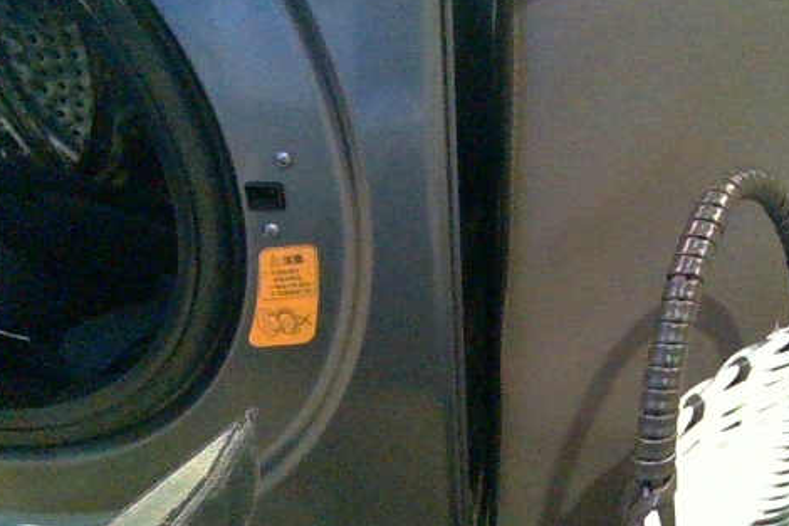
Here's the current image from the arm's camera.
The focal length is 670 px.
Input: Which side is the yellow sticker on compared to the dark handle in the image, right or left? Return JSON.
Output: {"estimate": "left"}
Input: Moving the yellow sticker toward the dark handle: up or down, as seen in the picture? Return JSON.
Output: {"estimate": "down"}
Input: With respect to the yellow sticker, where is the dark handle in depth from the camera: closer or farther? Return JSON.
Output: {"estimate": "closer"}
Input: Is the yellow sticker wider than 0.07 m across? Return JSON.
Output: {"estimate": false}
